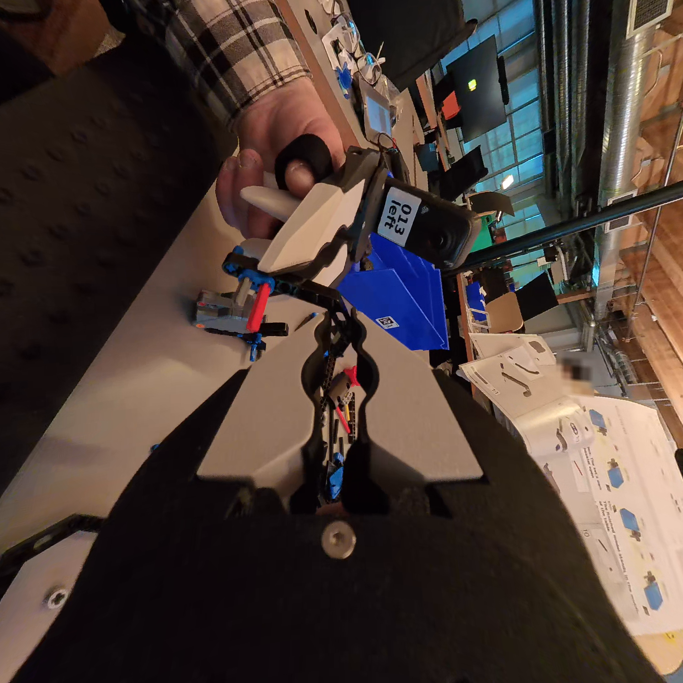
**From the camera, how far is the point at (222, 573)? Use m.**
0.045

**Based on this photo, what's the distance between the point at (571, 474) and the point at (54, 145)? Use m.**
0.601

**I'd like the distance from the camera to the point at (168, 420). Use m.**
0.207

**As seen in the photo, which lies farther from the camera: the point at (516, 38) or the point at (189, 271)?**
point at (516, 38)

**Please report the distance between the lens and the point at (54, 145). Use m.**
0.167

